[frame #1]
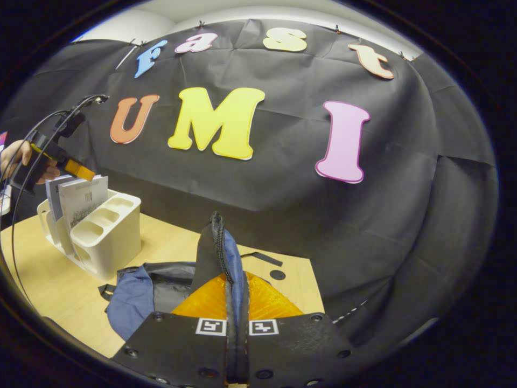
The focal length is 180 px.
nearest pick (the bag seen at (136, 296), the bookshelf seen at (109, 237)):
the bag
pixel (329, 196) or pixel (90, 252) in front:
pixel (90, 252)
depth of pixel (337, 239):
58.3 cm
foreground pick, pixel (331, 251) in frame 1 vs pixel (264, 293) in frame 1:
pixel (264, 293) in frame 1
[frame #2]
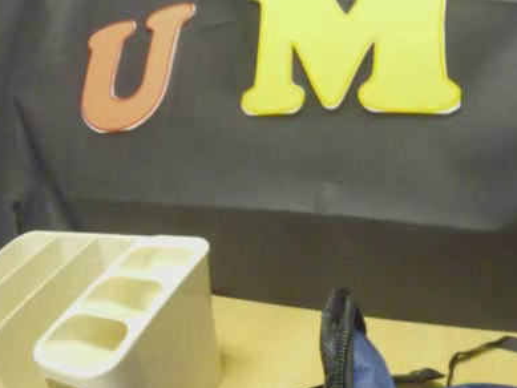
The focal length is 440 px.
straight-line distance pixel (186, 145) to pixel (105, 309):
46.0 cm
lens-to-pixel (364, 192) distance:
63.4 cm
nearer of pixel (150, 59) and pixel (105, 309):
pixel (105, 309)
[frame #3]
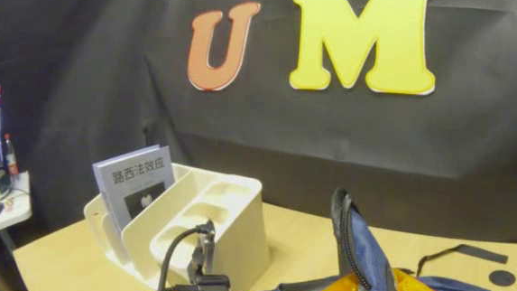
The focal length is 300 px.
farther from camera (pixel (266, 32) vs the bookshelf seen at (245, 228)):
pixel (266, 32)
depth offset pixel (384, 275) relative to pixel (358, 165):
-51.1 cm
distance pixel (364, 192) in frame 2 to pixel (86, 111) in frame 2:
71.9 cm
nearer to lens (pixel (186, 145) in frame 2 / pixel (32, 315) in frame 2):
pixel (32, 315) in frame 2
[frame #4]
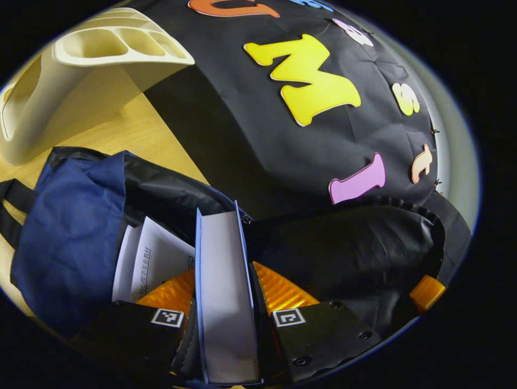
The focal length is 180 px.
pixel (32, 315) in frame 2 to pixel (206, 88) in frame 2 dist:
53.3 cm
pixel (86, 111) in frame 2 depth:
98.8 cm
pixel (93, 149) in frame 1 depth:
72.4 cm
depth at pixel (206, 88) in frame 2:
79.5 cm
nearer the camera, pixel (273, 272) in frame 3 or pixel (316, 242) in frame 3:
pixel (273, 272) in frame 3
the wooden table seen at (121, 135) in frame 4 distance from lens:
20.5 cm
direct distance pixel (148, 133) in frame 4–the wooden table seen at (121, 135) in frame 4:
8.9 cm
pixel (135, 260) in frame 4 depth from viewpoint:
10.9 cm
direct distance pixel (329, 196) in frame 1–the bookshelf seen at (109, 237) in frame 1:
63.3 cm
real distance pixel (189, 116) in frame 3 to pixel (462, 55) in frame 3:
88.2 cm
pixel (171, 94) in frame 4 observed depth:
33.0 cm
